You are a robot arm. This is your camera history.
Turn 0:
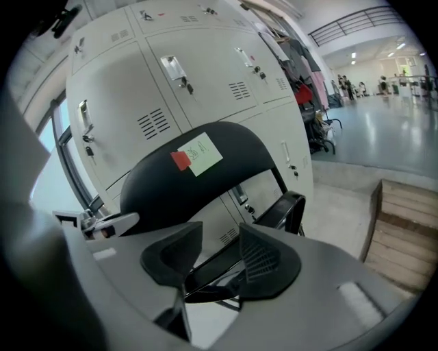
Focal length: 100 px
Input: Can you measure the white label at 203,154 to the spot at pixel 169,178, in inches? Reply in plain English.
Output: About 3.6 in.
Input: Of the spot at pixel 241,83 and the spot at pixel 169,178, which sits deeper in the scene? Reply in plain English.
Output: The spot at pixel 241,83 sits farther back.
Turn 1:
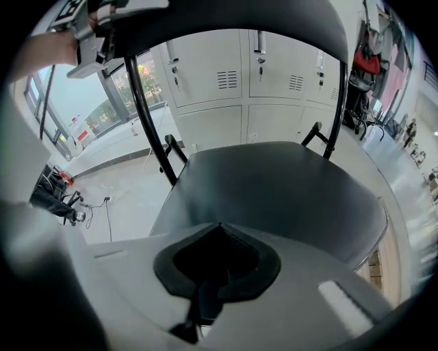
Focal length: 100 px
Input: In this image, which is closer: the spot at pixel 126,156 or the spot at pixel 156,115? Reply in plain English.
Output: The spot at pixel 156,115 is in front.
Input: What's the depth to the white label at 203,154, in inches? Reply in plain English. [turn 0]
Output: That's 9.2 in.
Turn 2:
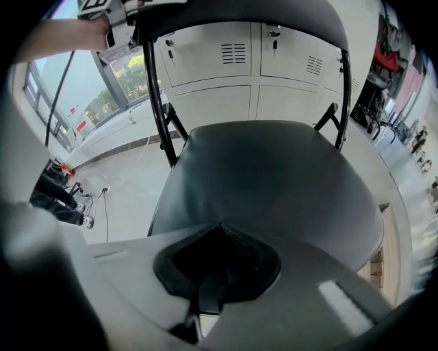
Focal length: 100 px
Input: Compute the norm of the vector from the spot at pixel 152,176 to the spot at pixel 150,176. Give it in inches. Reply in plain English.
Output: I'd say 0.7 in.
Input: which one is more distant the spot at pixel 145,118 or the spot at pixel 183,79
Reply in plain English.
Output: The more distant is the spot at pixel 145,118.
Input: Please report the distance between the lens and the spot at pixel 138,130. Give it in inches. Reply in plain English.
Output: Roughly 31.3 in from the viewpoint.
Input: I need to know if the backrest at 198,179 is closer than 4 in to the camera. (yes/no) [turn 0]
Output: no
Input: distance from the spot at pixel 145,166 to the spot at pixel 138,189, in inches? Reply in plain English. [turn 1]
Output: Somewhere around 10.5 in.
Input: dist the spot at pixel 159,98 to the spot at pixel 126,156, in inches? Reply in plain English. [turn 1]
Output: It's about 29.9 in.
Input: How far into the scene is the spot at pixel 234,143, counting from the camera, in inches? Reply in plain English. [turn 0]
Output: Roughly 10.1 in.
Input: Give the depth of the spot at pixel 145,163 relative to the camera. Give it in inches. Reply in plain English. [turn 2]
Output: 31.2 in or so.
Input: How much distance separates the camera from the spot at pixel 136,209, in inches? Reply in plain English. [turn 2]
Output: About 22.2 in from the camera.
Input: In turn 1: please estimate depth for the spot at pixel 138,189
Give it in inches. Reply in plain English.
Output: The spot at pixel 138,189 sits about 29.0 in away.
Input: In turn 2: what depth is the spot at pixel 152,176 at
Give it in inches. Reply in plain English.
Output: The camera is 28.0 in from the spot at pixel 152,176.
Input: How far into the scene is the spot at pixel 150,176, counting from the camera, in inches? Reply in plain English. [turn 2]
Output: Somewhere near 28.2 in.
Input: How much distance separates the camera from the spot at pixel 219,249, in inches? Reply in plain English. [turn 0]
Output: 13.7 in or so.
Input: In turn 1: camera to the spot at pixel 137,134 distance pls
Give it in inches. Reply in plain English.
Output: 31.9 in or so.
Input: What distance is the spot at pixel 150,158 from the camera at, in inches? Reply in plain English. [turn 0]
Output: Somewhere near 7.9 in.
